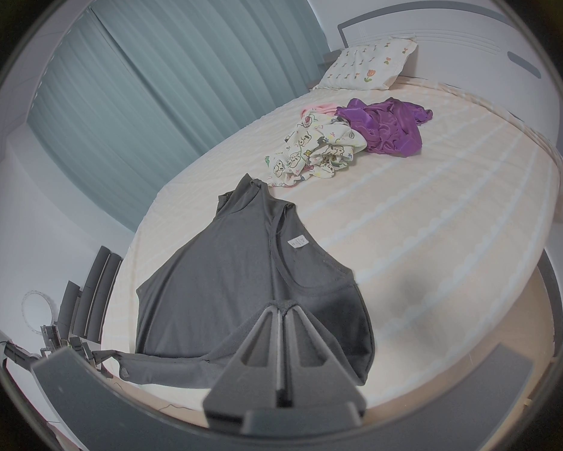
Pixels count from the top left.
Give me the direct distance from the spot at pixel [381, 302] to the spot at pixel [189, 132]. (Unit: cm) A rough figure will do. Just about 179 cm.
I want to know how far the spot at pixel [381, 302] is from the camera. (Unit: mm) The camera is 164 mm from the spot at pixel [381, 302].
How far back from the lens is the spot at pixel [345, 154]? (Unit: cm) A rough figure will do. 30 cm, roughly.
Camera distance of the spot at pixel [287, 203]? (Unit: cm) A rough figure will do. It's about 31 cm away.
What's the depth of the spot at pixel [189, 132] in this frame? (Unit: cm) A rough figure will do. Roughly 124 cm from the viewpoint.
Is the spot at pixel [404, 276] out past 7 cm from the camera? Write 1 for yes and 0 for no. 1
